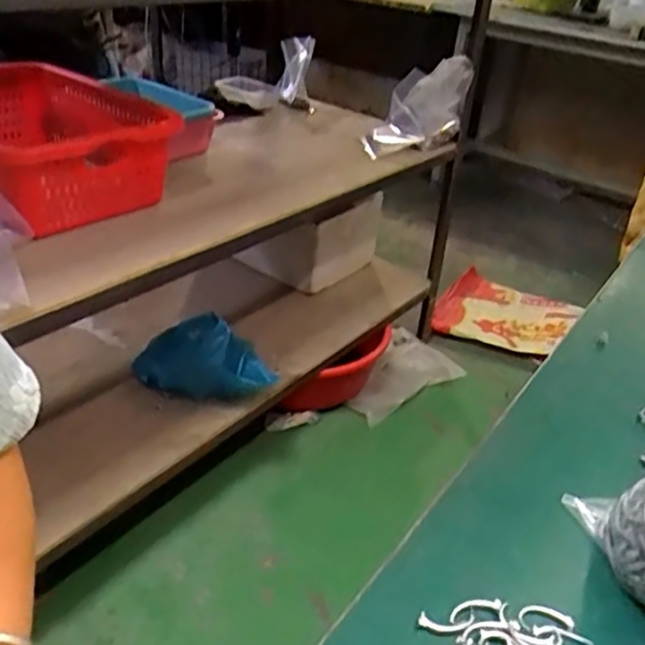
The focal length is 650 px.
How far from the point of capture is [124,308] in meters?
1.433

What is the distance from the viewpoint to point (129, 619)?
105.7cm

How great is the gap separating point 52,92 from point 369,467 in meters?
0.995

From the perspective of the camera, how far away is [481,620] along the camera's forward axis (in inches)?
13.80

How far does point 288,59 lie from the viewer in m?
1.661

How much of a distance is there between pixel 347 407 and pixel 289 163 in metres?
0.578

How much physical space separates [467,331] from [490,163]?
3.819ft

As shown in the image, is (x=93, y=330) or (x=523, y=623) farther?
(x=93, y=330)

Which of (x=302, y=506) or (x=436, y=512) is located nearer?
(x=436, y=512)

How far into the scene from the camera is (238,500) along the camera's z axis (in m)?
1.342

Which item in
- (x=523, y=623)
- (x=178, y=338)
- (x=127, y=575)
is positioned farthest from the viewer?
(x=178, y=338)

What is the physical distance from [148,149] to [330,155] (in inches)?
16.00

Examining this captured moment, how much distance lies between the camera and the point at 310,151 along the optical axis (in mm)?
1395

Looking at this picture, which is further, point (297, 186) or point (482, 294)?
point (482, 294)

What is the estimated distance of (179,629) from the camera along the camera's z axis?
42.07 inches

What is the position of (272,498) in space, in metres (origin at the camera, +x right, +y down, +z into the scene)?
(-0.107, 0.372, 1.381)

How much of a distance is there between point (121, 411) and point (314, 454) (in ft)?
1.472

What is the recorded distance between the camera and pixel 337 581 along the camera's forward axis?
1.248 m

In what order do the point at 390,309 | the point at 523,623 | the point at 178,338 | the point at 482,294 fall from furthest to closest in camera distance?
1. the point at 482,294
2. the point at 390,309
3. the point at 178,338
4. the point at 523,623

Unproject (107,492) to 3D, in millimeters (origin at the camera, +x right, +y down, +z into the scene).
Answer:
(-357, 283, 1081)

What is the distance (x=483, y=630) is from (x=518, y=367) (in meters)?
1.351

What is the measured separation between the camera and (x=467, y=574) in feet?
1.234

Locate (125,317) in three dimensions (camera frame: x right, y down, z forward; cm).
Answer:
(-43.2, -1.1, 142.8)
